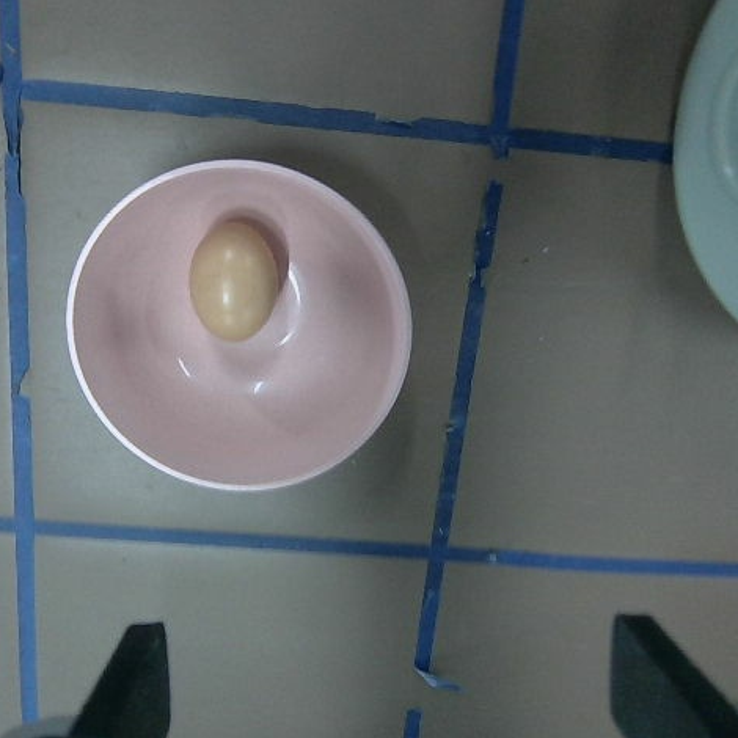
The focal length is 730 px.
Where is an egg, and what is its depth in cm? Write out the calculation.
Position in the image: (234, 272)
Opposite edges: (234, 222), (234, 339)
Span in the image = 339 - 222 = 117 px
Real span ~ 5.6 cm
Depth = focal length * real span / span in the image = 730 * 5.6 / 117 = 34.9 cm
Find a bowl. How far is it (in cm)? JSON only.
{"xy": [258, 413], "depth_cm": 37.2}
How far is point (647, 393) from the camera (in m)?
0.406
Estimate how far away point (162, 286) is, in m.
0.365
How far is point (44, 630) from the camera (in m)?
0.439
